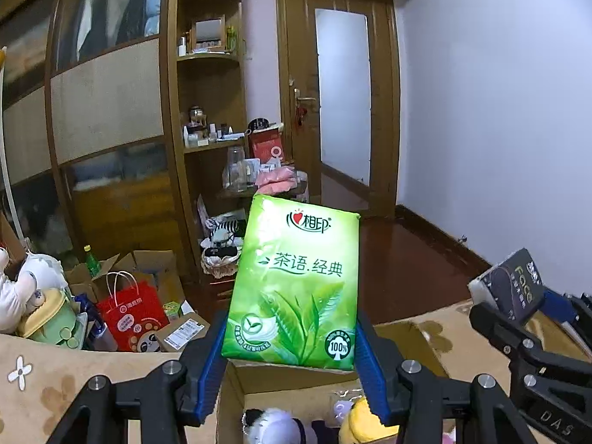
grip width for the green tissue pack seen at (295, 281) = 4.8 cm
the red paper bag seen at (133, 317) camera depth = 80.7 cm
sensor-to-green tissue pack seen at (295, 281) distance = 10.2 cm
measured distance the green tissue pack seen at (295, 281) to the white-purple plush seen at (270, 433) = 23.5 cm
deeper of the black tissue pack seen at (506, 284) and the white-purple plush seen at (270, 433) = The white-purple plush
